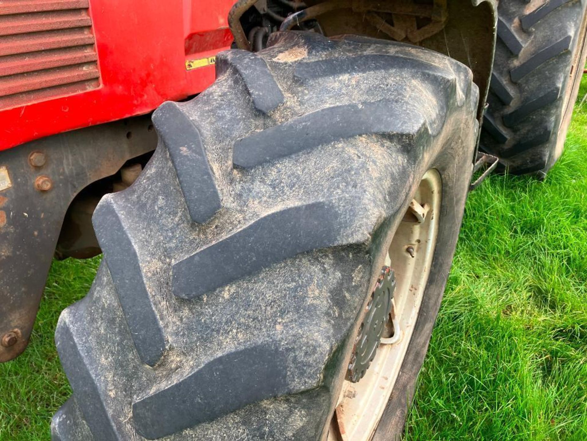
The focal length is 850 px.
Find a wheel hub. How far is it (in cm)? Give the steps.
Location: (372, 326)
Edge pixels: (353, 382), (391, 269)
Apparent span = √((391 - 353)² + (382 - 269)²) = 119 px
Real span ≈ 22.4 cm
Depth = focal length × real span / apparent span = 850 × 22.4 / 119 = 160.0 cm
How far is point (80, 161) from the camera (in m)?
1.592
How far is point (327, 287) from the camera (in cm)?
125.5
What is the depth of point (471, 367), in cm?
197.4
